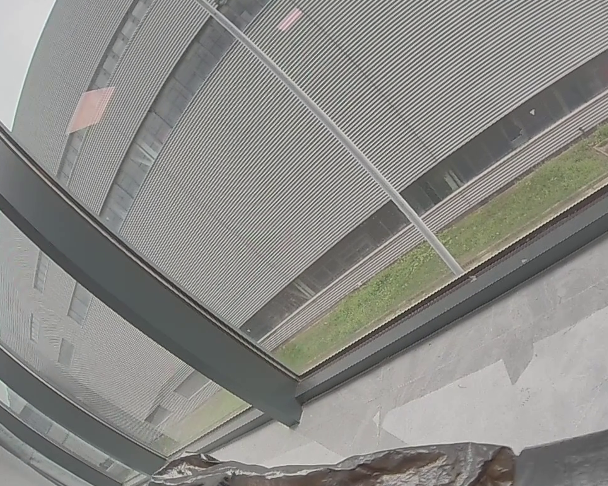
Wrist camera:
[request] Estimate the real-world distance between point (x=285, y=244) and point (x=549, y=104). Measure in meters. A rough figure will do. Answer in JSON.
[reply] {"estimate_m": 0.64}
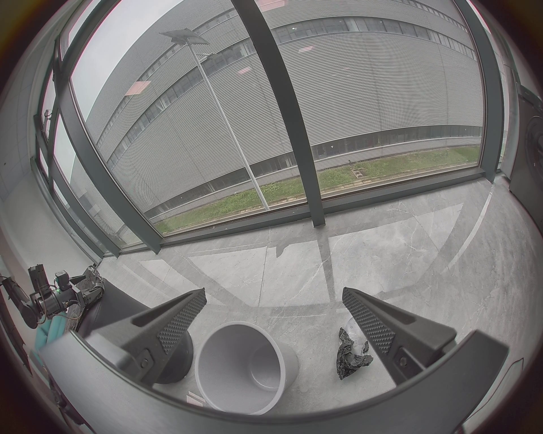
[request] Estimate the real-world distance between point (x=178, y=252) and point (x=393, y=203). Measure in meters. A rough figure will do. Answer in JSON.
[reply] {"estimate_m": 1.47}
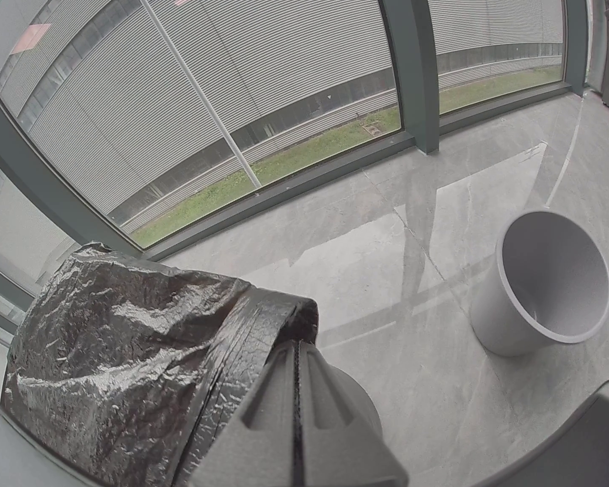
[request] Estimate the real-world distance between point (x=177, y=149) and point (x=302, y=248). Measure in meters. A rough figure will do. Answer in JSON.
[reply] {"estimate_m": 0.54}
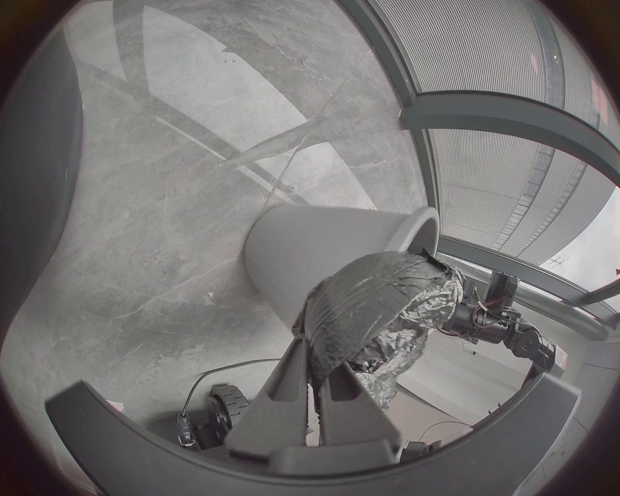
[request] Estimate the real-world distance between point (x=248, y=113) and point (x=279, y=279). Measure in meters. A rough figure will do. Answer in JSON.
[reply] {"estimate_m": 0.25}
